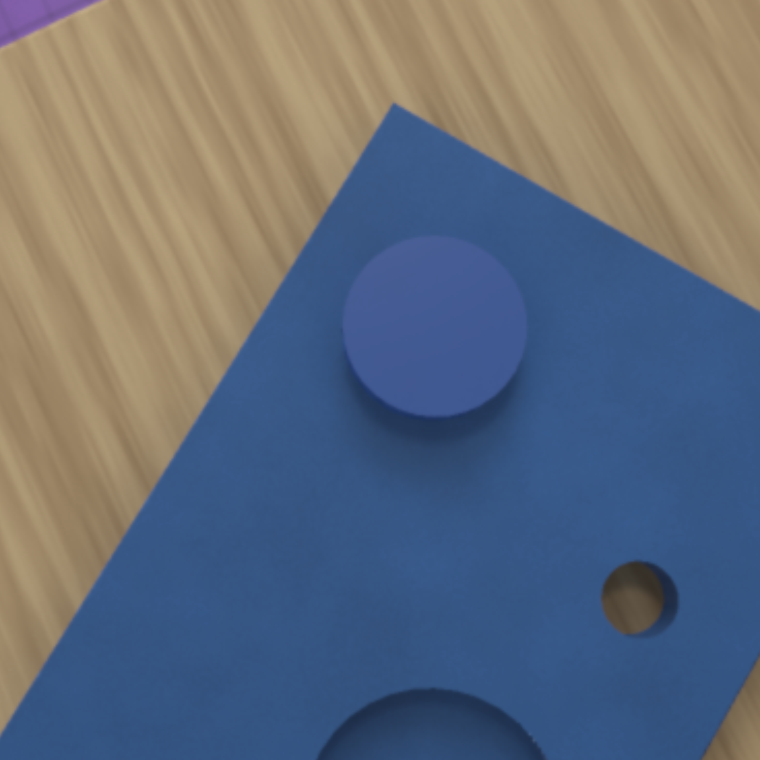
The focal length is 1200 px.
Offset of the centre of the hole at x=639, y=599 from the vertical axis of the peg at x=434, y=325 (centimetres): 6.5 centimeters
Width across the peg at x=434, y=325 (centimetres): 3.5 centimeters
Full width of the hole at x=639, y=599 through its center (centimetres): 1.5 centimeters
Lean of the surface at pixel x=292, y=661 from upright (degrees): 90°
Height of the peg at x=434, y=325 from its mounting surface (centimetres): 0.9 centimeters
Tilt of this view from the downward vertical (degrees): 8°
